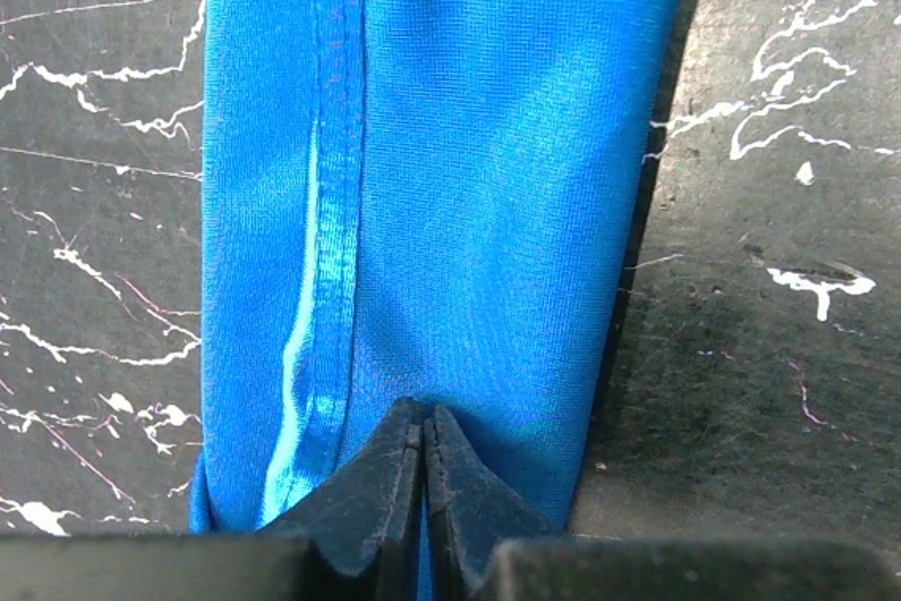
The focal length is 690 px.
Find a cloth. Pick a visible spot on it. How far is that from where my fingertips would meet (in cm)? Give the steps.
Where the fingertips would meet: at (422, 413), depth ≈ 14.9 cm
Cloth: at (433, 73), depth ≈ 12.7 cm
Forward = object depth - fingertip depth = 12.7 - 14.9 = -2.2 cm
Right of the fingertips ≈ 0.2 cm
Down from the fingertips ≈ -6.6 cm
Straight-line distance = √(forward² + right² + down²) = √((-2.2)² + 0.2² + (-6.6)²) = 7.0 cm
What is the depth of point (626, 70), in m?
0.11
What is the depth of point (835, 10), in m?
0.11
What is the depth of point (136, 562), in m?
0.03
